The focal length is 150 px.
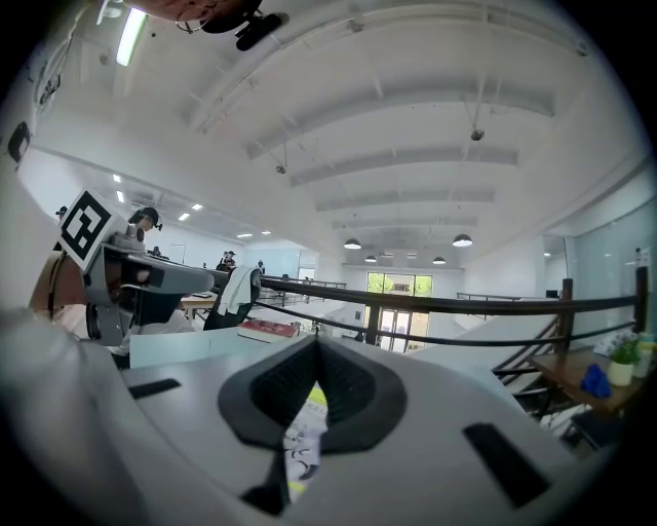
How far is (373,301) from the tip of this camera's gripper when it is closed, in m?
0.851

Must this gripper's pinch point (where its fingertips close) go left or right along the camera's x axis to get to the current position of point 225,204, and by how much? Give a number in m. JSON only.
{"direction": "left", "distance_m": 1.952}

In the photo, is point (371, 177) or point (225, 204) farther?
point (371, 177)

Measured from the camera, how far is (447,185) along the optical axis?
318.2cm

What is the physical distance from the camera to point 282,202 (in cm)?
413.8

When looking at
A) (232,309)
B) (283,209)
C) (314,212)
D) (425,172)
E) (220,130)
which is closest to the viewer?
(232,309)

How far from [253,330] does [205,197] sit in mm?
2950

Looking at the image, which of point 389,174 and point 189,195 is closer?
point 189,195

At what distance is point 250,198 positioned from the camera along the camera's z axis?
3275mm

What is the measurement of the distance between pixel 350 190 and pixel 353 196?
0.349 m

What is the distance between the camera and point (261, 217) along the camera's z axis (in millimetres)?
3610

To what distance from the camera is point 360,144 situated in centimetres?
268.1

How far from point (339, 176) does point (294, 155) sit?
3.886ft

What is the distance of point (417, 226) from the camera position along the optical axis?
487.6 cm

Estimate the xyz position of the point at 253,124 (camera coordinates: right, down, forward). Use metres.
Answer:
(-1.264, -2.542, 2.172)

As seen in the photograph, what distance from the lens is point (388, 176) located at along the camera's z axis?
11.336 ft

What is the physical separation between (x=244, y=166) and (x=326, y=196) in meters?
2.637

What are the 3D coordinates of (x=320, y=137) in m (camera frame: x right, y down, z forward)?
(-0.012, -2.486, 2.597)

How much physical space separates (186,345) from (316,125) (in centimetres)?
314.0

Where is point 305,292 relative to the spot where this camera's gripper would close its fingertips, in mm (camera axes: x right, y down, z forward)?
(-110, 166, 1005)

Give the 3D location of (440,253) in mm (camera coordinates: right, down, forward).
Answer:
(4686, -350, 5208)

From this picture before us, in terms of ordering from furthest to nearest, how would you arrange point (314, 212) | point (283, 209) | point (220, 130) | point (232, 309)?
point (314, 212), point (283, 209), point (220, 130), point (232, 309)

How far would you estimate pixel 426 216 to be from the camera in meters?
4.570

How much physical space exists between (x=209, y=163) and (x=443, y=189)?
18.369ft

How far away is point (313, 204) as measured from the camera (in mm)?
5270

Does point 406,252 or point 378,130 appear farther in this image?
point 406,252

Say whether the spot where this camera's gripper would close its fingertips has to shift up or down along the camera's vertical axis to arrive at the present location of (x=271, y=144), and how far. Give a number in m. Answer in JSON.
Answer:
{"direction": "up", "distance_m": 2.388}
